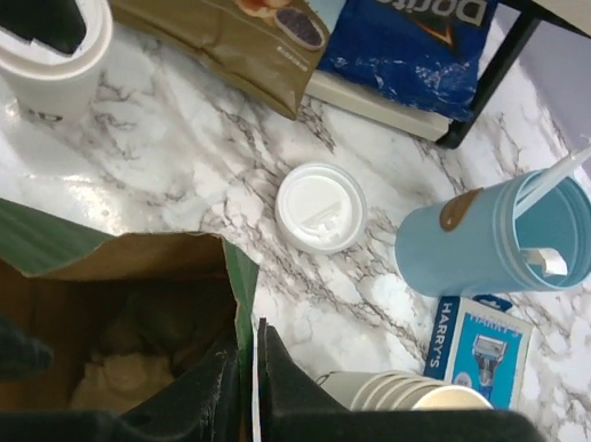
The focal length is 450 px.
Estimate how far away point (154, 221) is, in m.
0.414
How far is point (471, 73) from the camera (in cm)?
43.5
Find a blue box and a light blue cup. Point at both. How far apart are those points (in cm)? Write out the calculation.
Blue box: pixel (478, 347), depth ≈ 49.7 cm
Light blue cup: pixel (473, 259), depth ≈ 40.6 cm
Offset in the image plane ≈ 10.6 cm
Depth offset = 49.7 − 40.6 = 9.1 cm
Straight-line distance = √(offset in the image plane² + depth offset²) = √(10.6² + 9.1²) = 14.0 cm
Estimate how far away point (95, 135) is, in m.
0.401
